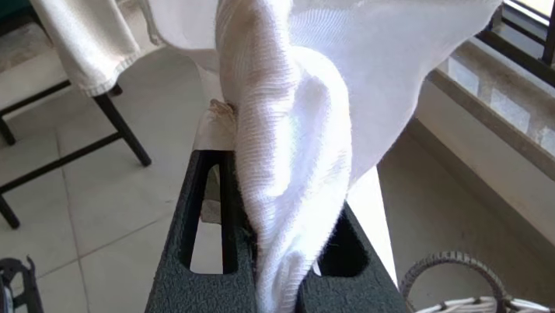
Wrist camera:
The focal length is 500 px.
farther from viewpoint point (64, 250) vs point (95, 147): Point (95, 147).
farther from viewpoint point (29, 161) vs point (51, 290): Point (29, 161).
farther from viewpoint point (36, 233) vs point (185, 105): Point (185, 105).
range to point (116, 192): 1.37 m.
